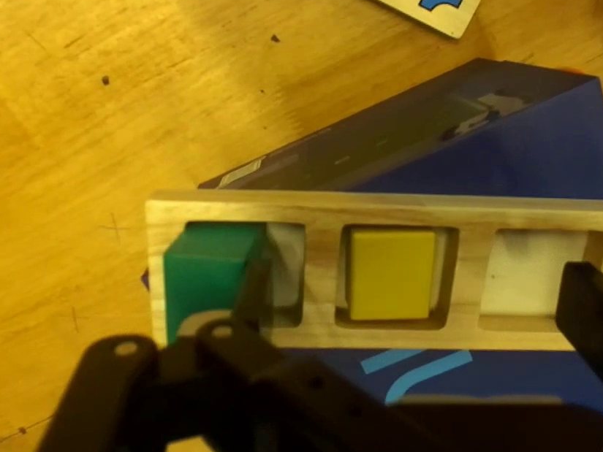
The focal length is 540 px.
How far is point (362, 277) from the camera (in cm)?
17.3
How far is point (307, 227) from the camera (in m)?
0.168
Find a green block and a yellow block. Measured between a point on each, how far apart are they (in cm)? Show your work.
Green block: at (210, 252), depth ≈ 15.2 cm
Yellow block: at (392, 254), depth ≈ 17.0 cm
Difference in the image plane ≈ 5.4 cm
Depth difference = 17.0 - 15.2 = 1.8 cm
Straight-line distance = √(difference in the image plane² + depth difference²) = √(5.4² + 1.8²) = 5.7 cm
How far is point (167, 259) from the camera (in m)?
0.150
